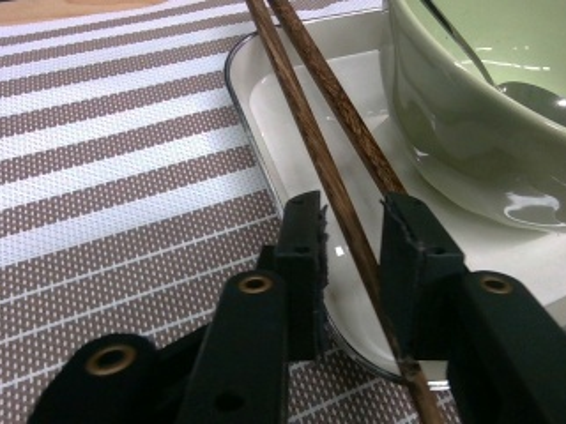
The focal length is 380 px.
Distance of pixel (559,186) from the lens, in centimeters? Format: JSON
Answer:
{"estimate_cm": 8}
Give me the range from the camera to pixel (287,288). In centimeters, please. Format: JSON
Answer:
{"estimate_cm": 7}
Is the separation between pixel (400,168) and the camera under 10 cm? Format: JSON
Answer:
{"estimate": false}
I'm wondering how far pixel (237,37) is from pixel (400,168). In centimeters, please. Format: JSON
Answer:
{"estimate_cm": 11}
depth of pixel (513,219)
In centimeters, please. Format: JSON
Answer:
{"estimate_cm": 11}
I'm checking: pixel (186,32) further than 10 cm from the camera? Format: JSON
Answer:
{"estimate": true}
